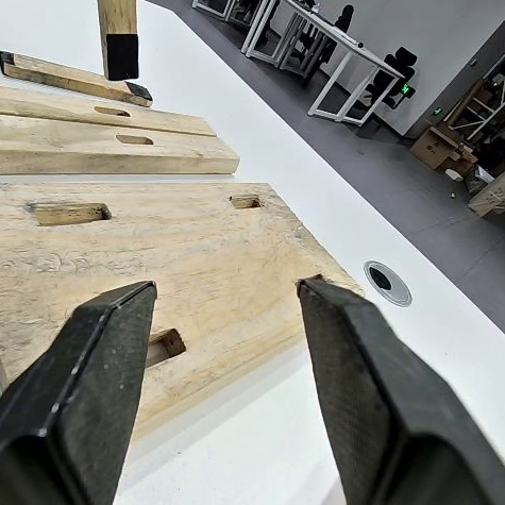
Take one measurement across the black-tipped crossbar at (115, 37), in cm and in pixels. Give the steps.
Physical size ~ 2.5 cm
Opposite edges: (101, 38), (137, 36)
Size in pixels = sqrt((137 - 101)**2 + (38 - 36)**2) = 36 px
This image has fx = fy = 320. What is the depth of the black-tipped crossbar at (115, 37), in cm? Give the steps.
Distance from the camera = focal length * physical size / size in pixels = 320 * 2.5 / 36 = 22.2 cm
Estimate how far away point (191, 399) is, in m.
0.153
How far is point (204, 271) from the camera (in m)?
0.196
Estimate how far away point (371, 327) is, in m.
0.066
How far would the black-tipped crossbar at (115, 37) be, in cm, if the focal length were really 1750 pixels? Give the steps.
Distance from the camera = focal length * physical size / size in pixels = 1750 * 2.5 / 36 = 121.5 cm
